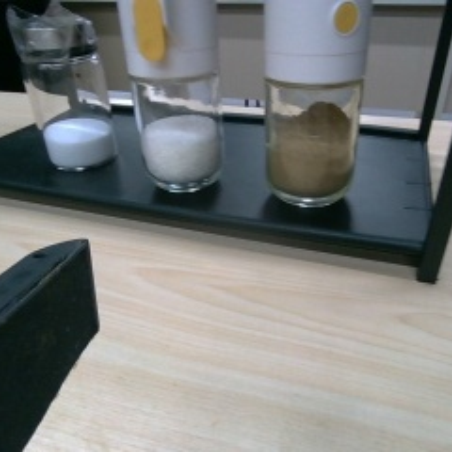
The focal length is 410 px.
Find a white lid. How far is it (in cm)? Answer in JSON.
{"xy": [317, 29], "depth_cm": 20.8}
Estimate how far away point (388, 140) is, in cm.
37.5
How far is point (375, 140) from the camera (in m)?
0.38
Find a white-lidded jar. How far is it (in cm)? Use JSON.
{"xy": [170, 31], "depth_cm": 22.7}
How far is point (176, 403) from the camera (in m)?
0.16
